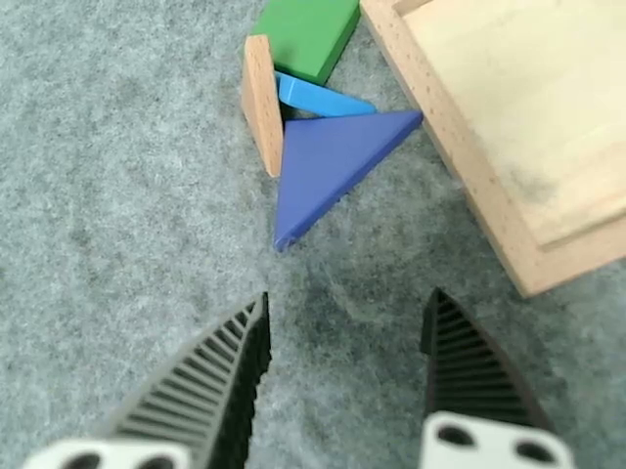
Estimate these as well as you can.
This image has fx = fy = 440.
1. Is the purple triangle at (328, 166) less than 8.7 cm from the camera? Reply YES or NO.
NO.
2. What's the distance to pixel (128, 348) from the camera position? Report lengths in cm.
About 14.8 cm.
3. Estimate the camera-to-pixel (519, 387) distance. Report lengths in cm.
About 8.5 cm.
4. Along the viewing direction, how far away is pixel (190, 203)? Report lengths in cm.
About 15.4 cm.
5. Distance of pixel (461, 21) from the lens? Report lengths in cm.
About 14.1 cm.
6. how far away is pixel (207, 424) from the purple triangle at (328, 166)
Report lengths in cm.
About 8.4 cm.
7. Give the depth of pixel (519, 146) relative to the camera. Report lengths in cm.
About 13.2 cm.
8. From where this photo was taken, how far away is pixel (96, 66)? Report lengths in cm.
About 18.1 cm.
